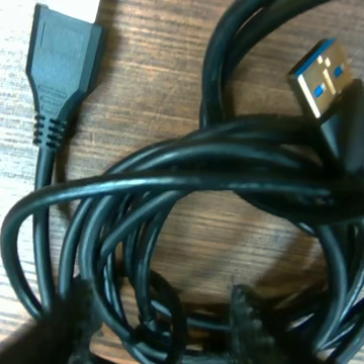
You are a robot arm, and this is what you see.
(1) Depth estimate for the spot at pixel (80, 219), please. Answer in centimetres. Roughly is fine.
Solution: 11 cm
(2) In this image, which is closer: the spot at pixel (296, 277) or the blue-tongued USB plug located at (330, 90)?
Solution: the blue-tongued USB plug located at (330, 90)
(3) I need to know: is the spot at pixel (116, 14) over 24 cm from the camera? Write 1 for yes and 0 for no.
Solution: 0
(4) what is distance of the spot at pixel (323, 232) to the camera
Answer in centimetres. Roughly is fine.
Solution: 10 cm
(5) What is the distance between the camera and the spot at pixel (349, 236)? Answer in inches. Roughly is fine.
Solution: 4 in
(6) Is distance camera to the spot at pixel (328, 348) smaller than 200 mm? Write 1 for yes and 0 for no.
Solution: 1
